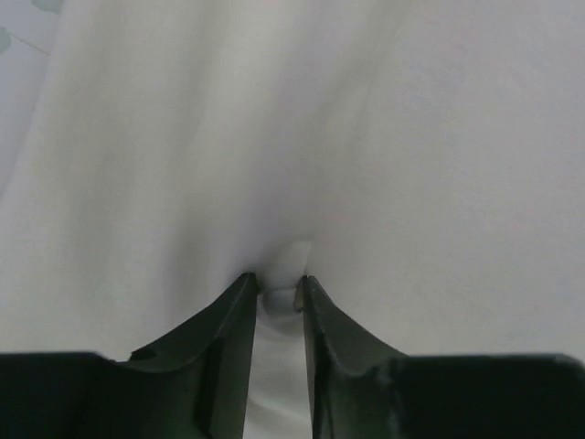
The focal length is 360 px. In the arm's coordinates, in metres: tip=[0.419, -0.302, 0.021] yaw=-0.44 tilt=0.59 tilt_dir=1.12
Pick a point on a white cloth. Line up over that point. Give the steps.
White cloth: at (403, 134)
Where the gripper would land: (279, 276)
Error right in the image ≈ 0.049 m
Error up in the image ≈ 0.060 m
Image right, in the arm's axes = (cos(yaw), sin(yaw)) = (cos(-0.44), sin(-0.44)) = (0.905, -0.426)
Image up, in the arm's axes = (-sin(yaw), cos(yaw)) = (0.426, 0.905)
Move = error right · image right + error up · image up = 0.049 · (0.905, -0.426) + 0.060 · (0.426, 0.905) = (0.070, 0.033) m
Target = tip + move = (0.419, -0.302) + (0.070, 0.033) = (0.489, -0.269) m
Distance to move = √(0.070² + 0.033²) = 0.077 m
Lined up before the move (within 0.02 m)? 0.077 ≥ 0.02, so no
